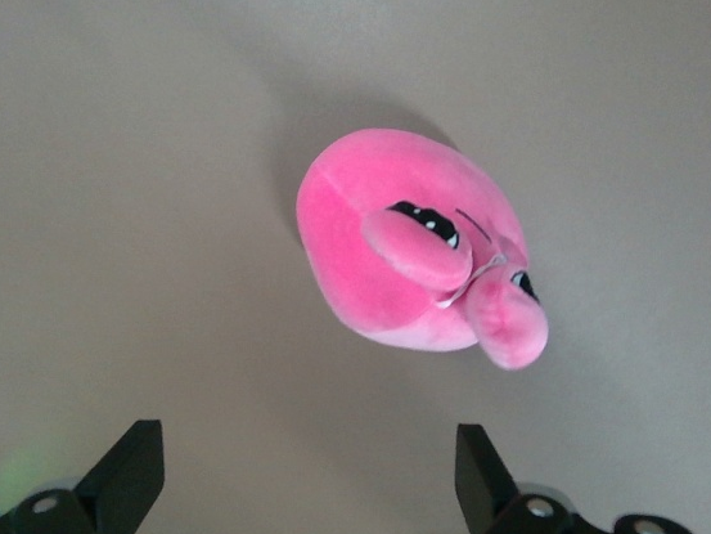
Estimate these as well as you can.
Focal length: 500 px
**The spot at pixel x=349, y=255 or the spot at pixel x=625, y=449: which one is farther away from the camera?**
the spot at pixel x=625, y=449

**Find which of the pink toy at x=403, y=247 and the spot at pixel x=39, y=461 lies farther from the camera.**
the spot at pixel x=39, y=461

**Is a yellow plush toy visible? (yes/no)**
no

**Quick one: depth of the spot at pixel x=530, y=68? A rough figure will do.**
approximately 0.36 meters

